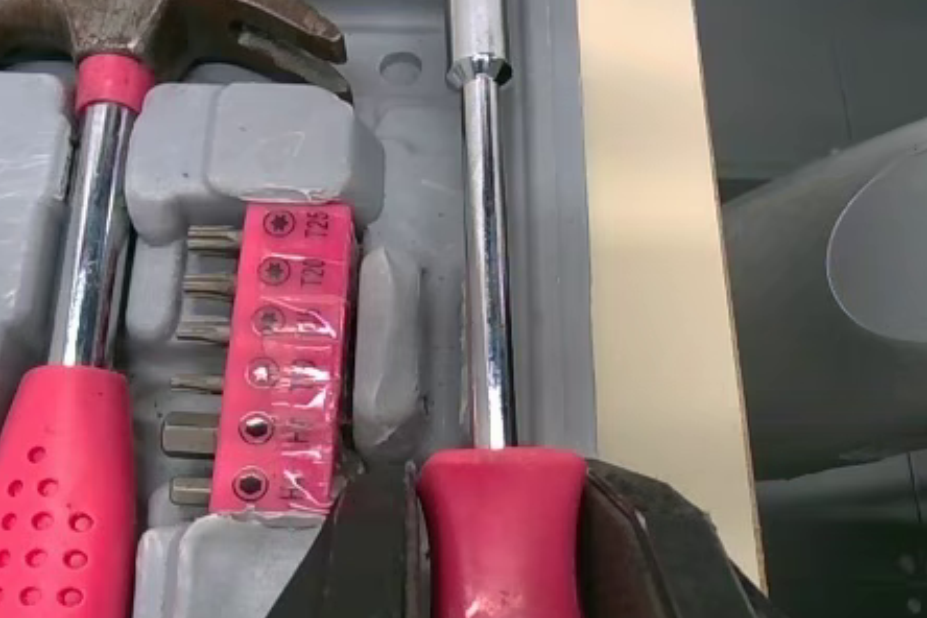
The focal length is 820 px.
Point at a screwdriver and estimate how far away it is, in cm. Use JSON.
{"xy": [485, 220], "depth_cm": 11.1}
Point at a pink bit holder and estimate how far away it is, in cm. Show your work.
Pixel: (274, 355)
Edges: (229, 352), (345, 365)
Span in pixels = √((345 − 229)² + (365 − 352)²) = 117 px
True span ≈ 1.6 cm
Depth = focal length × true span / span in pixels = 820 × 1.6 / 117 = 11.2 cm
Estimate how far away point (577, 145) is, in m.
0.12
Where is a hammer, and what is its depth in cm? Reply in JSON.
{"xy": [69, 535], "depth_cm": 10.3}
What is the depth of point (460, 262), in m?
0.12
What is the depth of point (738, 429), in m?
0.13
